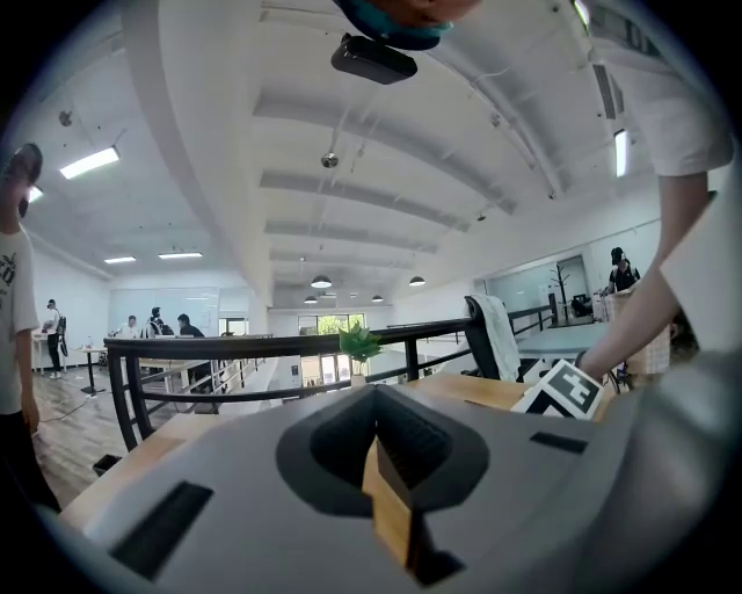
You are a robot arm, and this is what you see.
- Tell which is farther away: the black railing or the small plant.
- The black railing
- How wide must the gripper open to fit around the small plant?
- Approximately 4.9 inches
